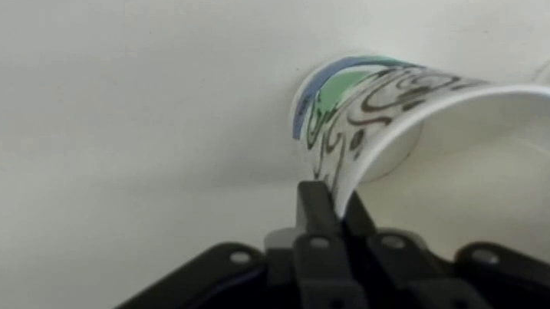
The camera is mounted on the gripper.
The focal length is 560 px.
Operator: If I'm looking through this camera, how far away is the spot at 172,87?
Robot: roughly 25.1 cm
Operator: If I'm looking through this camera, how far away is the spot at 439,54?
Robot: roughly 25.8 cm
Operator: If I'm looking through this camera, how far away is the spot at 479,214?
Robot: roughly 21.0 cm
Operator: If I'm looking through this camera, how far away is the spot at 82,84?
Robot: roughly 24.7 cm
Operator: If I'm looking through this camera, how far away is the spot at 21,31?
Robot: roughly 23.4 cm
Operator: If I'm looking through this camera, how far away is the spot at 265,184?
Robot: roughly 27.6 cm
